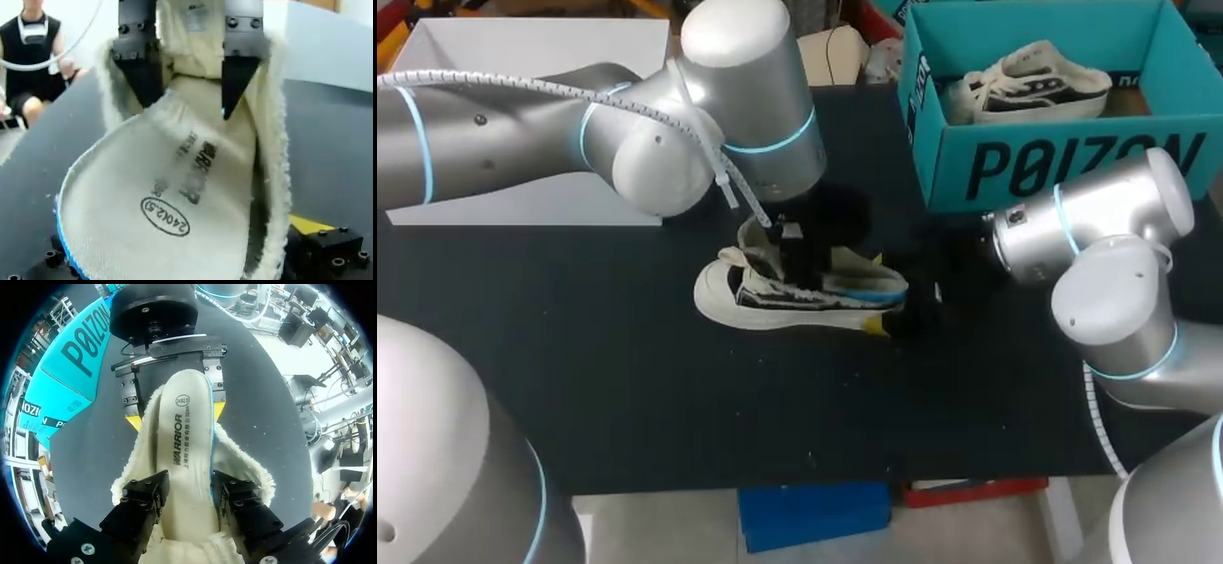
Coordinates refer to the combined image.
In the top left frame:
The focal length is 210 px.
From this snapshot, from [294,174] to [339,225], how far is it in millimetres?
57

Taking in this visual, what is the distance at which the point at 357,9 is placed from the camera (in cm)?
109.3

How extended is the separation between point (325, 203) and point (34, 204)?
0.221 metres

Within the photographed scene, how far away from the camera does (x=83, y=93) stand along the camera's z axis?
0.304 meters

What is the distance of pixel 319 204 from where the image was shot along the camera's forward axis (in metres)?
0.125

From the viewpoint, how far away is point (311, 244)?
0.209 feet

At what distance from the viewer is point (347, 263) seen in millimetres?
51

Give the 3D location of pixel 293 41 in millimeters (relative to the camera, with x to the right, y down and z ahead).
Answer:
(174, -167, 294)

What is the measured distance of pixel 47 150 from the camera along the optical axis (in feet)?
0.610

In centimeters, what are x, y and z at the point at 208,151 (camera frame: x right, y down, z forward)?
(1.2, 0.6, 11.5)

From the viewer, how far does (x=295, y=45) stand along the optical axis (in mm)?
298

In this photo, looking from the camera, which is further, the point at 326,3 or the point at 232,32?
the point at 326,3

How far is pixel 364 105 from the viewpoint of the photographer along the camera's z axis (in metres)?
0.265

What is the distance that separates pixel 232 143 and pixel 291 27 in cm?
28.1

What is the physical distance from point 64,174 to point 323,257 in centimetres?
18.4

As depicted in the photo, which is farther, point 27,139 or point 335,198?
point 27,139

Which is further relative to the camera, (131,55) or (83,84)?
(83,84)
